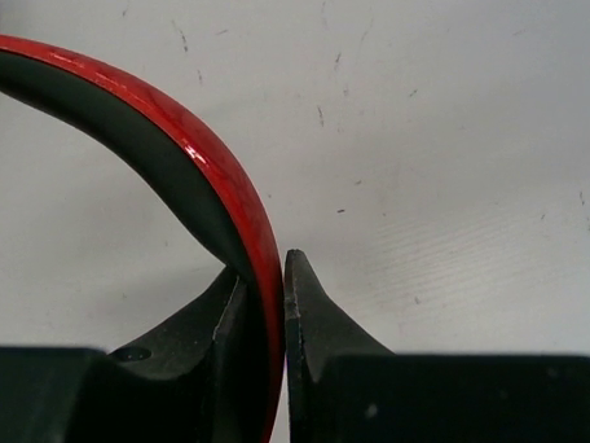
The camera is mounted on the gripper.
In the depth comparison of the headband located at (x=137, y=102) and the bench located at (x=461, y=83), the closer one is the headband.
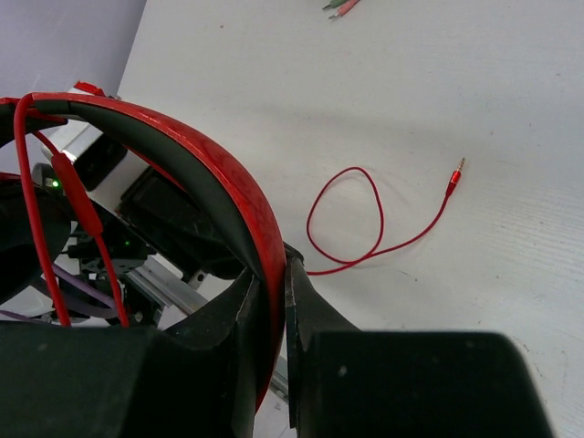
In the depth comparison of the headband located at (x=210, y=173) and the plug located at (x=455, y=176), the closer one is the headband.
